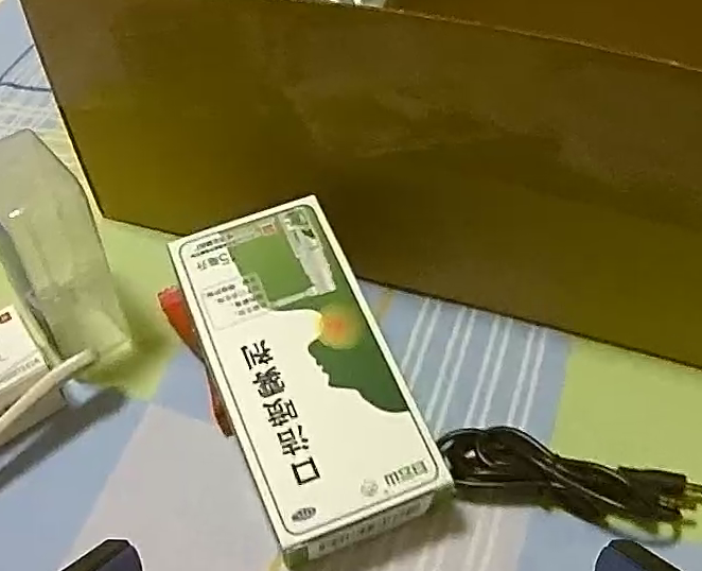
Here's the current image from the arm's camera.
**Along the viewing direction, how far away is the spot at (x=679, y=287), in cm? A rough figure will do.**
Approximately 25cm.

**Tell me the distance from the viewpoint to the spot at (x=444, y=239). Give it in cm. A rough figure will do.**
Approximately 27cm.

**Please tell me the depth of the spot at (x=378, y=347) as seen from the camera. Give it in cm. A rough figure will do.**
Approximately 24cm.

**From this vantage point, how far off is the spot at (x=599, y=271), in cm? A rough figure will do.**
Approximately 25cm.

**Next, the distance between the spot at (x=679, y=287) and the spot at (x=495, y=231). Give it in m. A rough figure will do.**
Approximately 0.06m.

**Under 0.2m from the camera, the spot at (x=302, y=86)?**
Nope.

